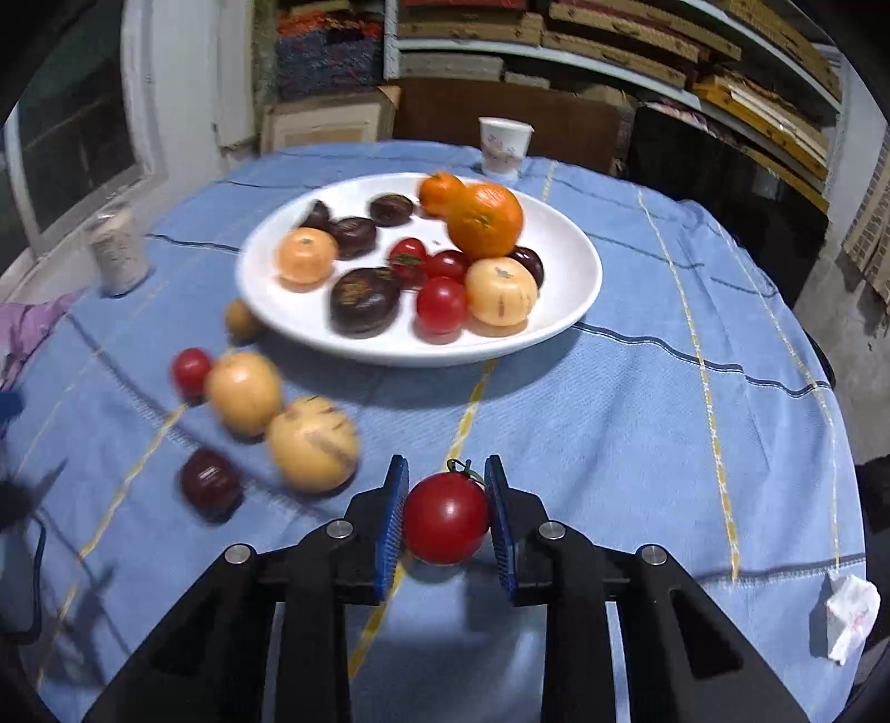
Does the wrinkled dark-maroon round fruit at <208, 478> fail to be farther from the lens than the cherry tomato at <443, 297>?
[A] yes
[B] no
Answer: [A]
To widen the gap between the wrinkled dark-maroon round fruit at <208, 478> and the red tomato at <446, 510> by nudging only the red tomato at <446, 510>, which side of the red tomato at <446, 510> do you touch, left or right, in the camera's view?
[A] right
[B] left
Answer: [B]
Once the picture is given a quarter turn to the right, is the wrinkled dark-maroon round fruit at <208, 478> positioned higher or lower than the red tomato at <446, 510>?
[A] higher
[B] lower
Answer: [A]
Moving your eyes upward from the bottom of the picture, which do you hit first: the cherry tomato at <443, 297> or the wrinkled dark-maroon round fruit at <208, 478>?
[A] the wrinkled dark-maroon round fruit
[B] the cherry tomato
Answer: [A]
